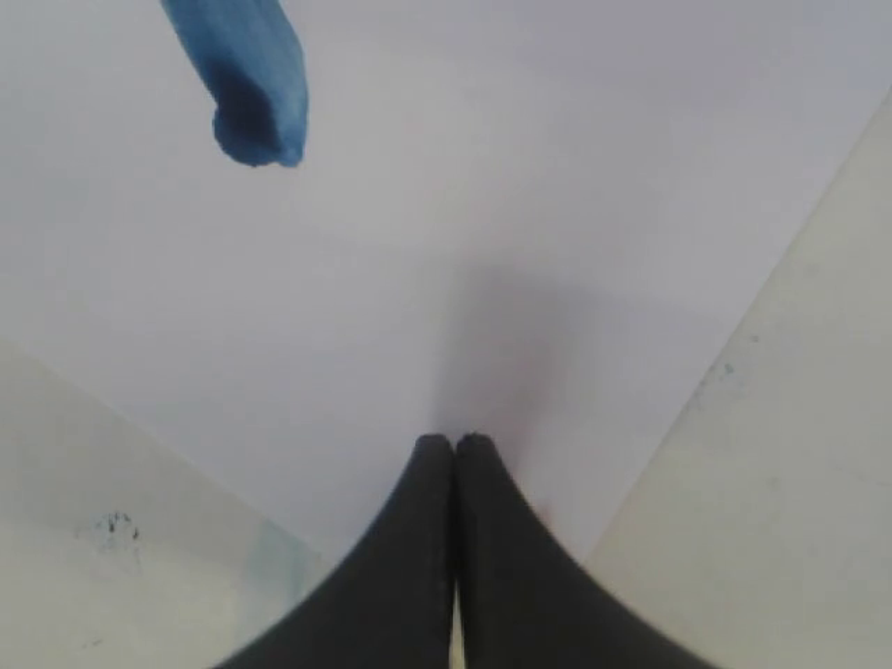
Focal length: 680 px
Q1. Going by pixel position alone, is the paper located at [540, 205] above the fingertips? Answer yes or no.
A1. Yes

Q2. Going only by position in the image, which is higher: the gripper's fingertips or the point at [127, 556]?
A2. The gripper's fingertips

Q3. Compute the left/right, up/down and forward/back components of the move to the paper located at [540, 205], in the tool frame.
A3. 1.8 centimeters to the right, 4.2 centimeters up, 3.4 centimeters forward

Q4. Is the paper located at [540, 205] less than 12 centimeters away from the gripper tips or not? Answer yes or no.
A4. Yes

